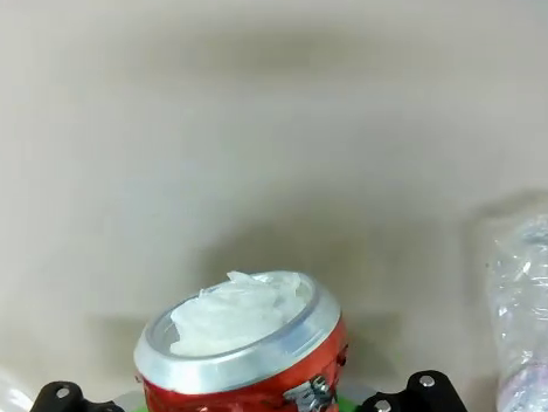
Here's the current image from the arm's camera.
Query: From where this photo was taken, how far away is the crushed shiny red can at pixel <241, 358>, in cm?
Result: 9.2 cm
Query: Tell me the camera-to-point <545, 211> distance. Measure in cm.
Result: 15.4 cm
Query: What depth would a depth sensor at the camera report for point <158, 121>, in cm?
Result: 14.5 cm
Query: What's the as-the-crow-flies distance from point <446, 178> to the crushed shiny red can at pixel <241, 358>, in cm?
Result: 10.4 cm
